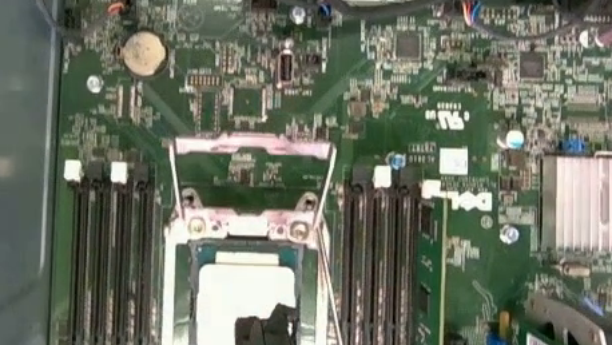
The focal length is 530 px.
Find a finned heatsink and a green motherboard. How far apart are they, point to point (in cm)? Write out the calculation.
Finned heatsink: pixel (596, 205), depth ≈ 23.5 cm
Green motherboard: pixel (446, 87), depth ≈ 24.7 cm
Offset across the image ≈ 8.3 cm
Depth offset = 24.7 − 23.5 = 1.2 cm
Straight-line distance = √(offset across the image² + depth offset²) = √(8.3² + 1.2²) = 8.4 cm
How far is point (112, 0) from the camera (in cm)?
25.3
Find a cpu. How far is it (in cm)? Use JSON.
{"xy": [235, 290], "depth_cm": 23.7}
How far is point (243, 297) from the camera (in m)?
0.237
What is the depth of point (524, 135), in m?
0.245
